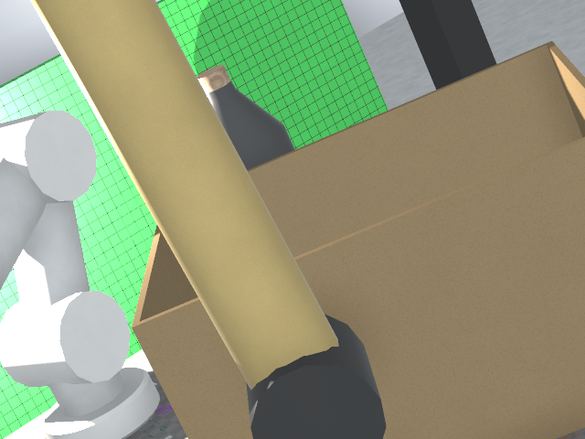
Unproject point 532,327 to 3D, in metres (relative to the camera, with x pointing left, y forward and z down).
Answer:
(-0.184, 1.115, 0.083)

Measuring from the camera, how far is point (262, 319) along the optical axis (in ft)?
3.245

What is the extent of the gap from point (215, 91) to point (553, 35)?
383.3cm

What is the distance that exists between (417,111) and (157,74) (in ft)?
1.541

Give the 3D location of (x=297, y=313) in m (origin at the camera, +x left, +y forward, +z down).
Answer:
(-0.003, 0.999, 0.064)

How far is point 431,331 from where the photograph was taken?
3.660 ft

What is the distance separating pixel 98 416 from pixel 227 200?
1.932 ft

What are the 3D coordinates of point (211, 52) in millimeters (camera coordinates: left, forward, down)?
(97, 1745, -200)

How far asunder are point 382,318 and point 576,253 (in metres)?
0.154

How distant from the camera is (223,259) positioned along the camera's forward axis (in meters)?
0.975

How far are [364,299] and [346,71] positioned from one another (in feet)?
2.535

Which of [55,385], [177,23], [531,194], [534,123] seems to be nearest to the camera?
[531,194]

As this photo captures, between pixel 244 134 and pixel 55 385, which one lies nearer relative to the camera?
pixel 244 134

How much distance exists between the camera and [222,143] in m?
0.972

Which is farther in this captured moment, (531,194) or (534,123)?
(534,123)

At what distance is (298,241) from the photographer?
1403 millimetres

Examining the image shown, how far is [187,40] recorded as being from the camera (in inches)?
68.05

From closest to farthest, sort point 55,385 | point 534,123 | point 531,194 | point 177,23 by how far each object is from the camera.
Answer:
point 531,194, point 534,123, point 55,385, point 177,23

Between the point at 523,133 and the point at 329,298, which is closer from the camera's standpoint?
the point at 329,298

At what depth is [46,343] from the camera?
1470 millimetres

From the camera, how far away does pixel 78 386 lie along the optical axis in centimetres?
150.4

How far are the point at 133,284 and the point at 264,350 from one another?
0.738 metres

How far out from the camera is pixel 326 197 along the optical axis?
138.9 cm
